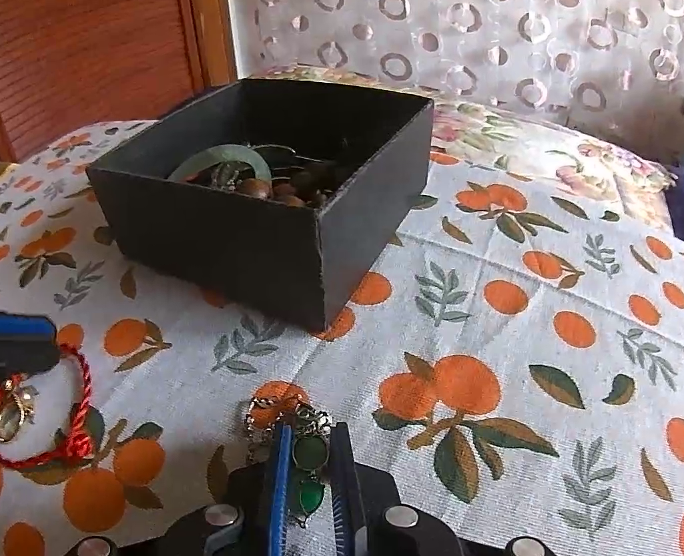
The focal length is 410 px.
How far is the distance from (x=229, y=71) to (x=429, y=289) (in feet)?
7.572

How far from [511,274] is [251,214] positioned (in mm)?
124

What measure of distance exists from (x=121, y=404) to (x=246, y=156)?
0.437 feet

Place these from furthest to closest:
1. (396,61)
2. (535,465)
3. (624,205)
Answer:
(396,61) > (624,205) > (535,465)

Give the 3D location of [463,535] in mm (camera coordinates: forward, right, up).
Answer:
(101, 38, -75)

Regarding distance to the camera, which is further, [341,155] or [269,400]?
[341,155]

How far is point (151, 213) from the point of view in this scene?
159 millimetres

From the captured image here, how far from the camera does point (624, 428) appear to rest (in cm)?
12.4

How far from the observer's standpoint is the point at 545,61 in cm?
152.6

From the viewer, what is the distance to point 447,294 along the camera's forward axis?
6.92 inches

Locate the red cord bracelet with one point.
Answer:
(79, 419)

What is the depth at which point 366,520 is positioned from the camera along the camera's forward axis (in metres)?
0.075

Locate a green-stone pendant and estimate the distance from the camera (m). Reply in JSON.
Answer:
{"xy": [311, 472], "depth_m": 0.104}

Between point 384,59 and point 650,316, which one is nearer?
point 650,316

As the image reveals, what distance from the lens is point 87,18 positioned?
0.727m

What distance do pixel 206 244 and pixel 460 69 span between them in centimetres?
196.3

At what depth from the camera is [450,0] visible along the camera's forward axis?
151.8 cm

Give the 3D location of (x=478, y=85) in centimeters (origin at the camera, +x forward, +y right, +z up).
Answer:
(174.5, 65.9, 93.8)

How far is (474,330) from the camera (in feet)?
0.528
